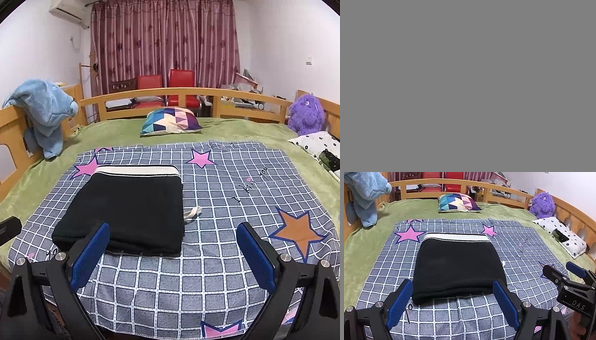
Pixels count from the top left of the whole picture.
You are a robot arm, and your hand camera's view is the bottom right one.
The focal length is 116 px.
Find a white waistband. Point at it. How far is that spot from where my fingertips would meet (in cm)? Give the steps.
Where the fingertips would meet: pixel (452, 280), depth ≈ 13.1 cm
White waistband: pixel (457, 237), depth ≈ 47.6 cm
Forward = object depth − fingertip depth = 47.6 − 13.1 = 34.5 cm
Right of the fingertips ≈ 1.8 cm
Down from the fingertips ≈ -8.8 cm
Total distance = √(forward² + right² + down²) = √(34.5² + 1.8² + (-8.8)²) = 35.7 cm
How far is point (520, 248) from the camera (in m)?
0.581
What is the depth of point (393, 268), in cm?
40.0
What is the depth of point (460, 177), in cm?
201.9
